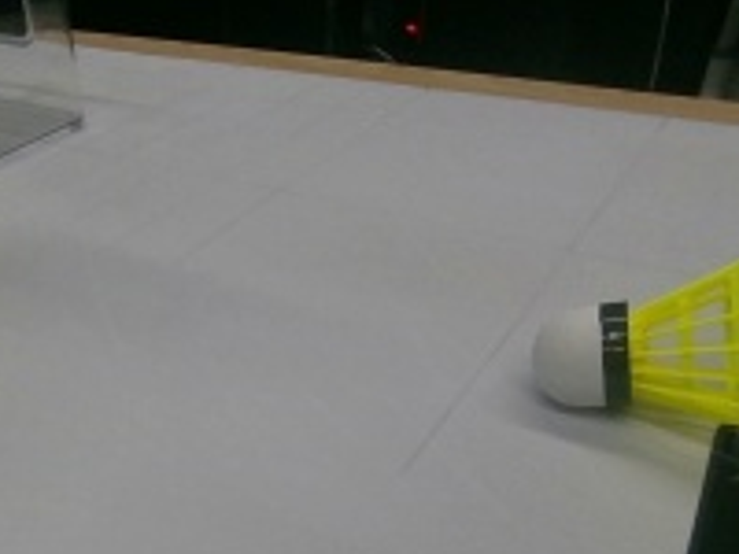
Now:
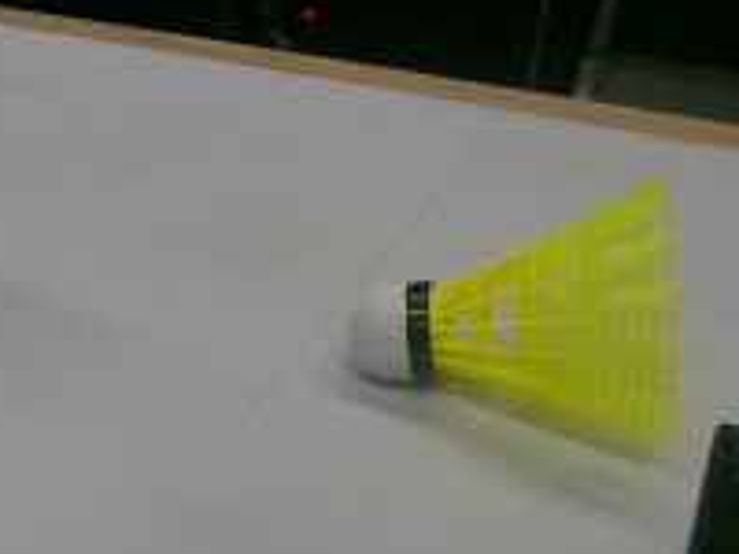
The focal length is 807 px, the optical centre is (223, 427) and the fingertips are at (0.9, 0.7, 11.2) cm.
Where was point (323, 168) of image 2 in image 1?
[473, 183]
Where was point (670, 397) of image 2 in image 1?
out of view
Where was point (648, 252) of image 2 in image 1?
out of view
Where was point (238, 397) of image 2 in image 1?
[413, 423]
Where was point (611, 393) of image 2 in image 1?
out of view
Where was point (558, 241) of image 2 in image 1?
out of view
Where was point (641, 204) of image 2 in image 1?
out of view
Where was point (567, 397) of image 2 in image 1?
out of view
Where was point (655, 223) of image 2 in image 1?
out of view
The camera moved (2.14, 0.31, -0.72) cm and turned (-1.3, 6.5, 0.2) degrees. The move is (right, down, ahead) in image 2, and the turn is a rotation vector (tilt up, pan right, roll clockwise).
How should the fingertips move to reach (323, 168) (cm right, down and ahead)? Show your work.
In image 1: (473, 183)
Lens distortion: small
Without the rotation = (473, 183) rotated by (1.3, -6.5, -0.2) degrees = (376, 169)
Shift in x = 376 - 323 = 53 px
Pixels from centre = 376 - 223 = 153 px
Depth = (focal length * move right - pixels from centre * move ahead) / shift = (807 * 2.14 - 153 * (-0.72)) / 53 = (1726.98 - (-110.16)) / 53 = 1837.14 / 53 = 34.7 cm
Right of the camera = (x - centre x) * depth / focal length = (323 - 223) * 34.7 / 807 = 4.3 cm
Down from the camera = (y - centre y) * depth / focal length = (168 - 427) * 34.7 / 807 = -11.1 cm
Offset = (right, down, depth) - fingertips = (4.3, -11.1, 34.7) - (0.9, 0.7, 11.2) = (3.4, -11.8, 23.5) cm
Between the fingers? no
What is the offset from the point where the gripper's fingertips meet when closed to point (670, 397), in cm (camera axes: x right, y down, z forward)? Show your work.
In image 1: out of view, so can't triangulate
Depth ≈ 18.0 cm
Right of the camera = (x - centre x) * depth / focal length = (670 - 223) * 18.0 / 807 = 10.0 cm
Down from the camera = (y - centre y) * depth / focal length = (397 - 427) * 18.0 / 807 = -0.7 cm
Offset = (right, down, depth) - fingertips = (10.0, -0.7, 18.0) - (0.9, 0.7, 11.2) = (9.1, -1.4, 6.8) cm
Between the fingers? no
